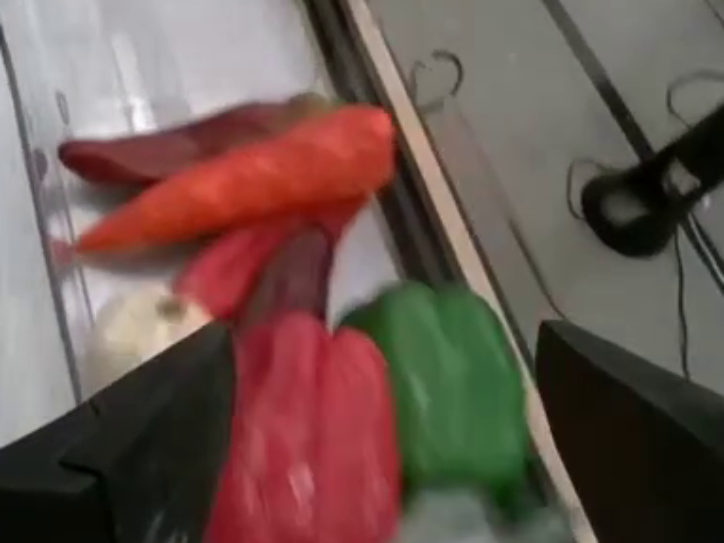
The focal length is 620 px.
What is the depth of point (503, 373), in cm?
22.1
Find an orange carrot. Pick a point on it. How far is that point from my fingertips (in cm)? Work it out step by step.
Where the fingertips would meet: at (388, 349), depth ~ 10.9 cm
Orange carrot: at (326, 163), depth ~ 27.3 cm
Forward = object depth - fingertip depth = 27.3 - 10.9 = 16.4 cm
Right of the fingertips ~ -1.2 cm
Down from the fingertips ~ -5.4 cm
Straight-line distance = sqrt(forward**2 + right**2 + down**2) = sqrt(16.4**2 + (-1.2)**2 + (-5.4)**2) = 17.3 cm
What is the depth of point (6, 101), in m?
0.30
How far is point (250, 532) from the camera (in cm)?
16.0
